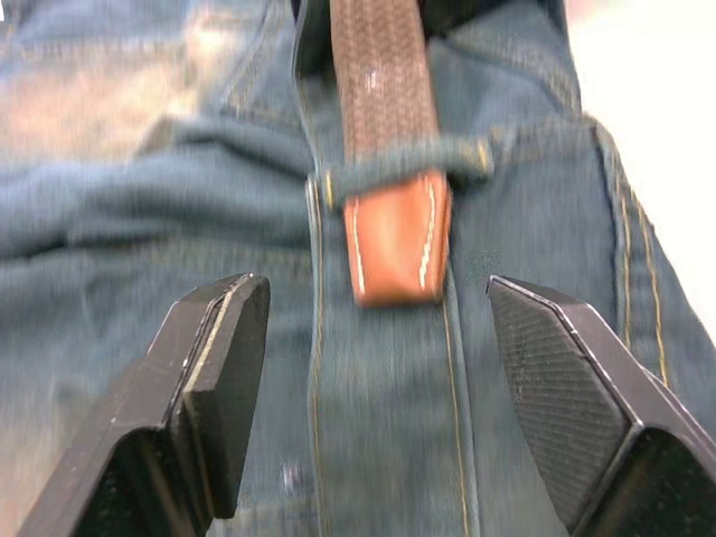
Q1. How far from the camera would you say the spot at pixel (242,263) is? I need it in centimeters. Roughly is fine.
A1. Depth: 14 centimeters.

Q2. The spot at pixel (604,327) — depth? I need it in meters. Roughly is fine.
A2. The camera is 0.07 meters from the spot at pixel (604,327).

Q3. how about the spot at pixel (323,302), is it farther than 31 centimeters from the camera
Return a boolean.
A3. False

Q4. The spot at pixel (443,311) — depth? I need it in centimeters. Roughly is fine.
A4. 12 centimeters.

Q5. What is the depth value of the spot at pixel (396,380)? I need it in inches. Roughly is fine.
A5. Depth: 4 inches.

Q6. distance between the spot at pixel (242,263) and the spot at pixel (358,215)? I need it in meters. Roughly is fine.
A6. The distance is about 0.04 meters.

